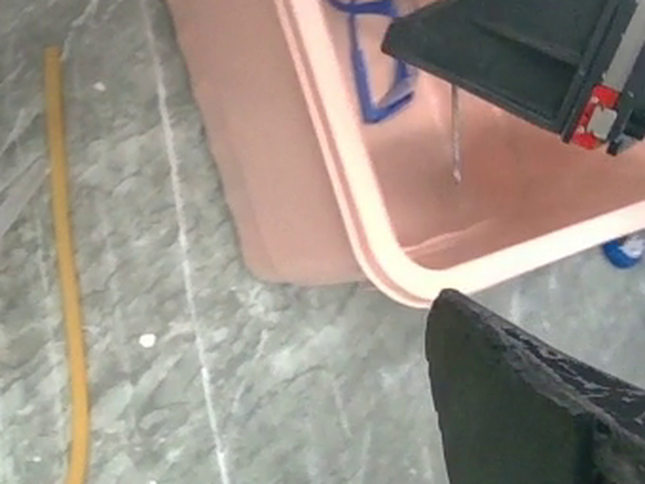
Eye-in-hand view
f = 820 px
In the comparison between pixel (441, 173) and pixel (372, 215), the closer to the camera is pixel (372, 215).
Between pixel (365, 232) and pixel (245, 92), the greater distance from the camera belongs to pixel (245, 92).
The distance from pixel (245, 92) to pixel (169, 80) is 8.2cm.
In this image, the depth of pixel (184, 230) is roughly 42.1cm.
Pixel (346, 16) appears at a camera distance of 49.8cm.
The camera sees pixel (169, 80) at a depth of 43.2cm.
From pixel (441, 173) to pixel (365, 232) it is 22.3cm.
